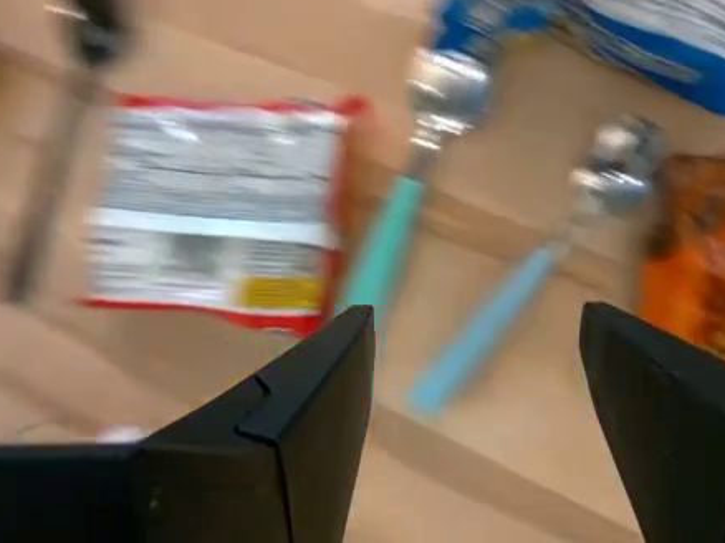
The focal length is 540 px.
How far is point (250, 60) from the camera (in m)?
0.28
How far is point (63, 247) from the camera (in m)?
0.30
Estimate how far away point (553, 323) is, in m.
0.23
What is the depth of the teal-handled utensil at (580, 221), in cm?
23.3
